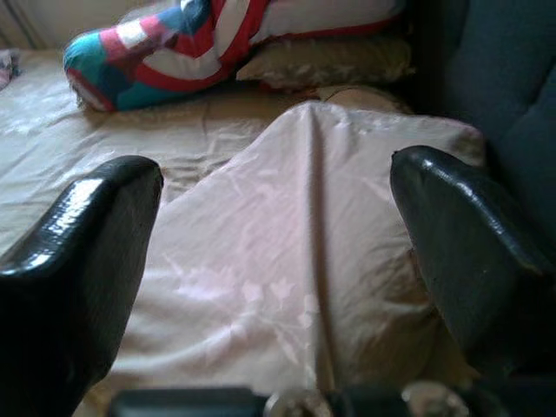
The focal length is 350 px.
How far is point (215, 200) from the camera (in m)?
0.476
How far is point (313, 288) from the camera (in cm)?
32.0
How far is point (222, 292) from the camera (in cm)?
34.3
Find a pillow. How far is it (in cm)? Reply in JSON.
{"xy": [298, 64], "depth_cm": 81.7}
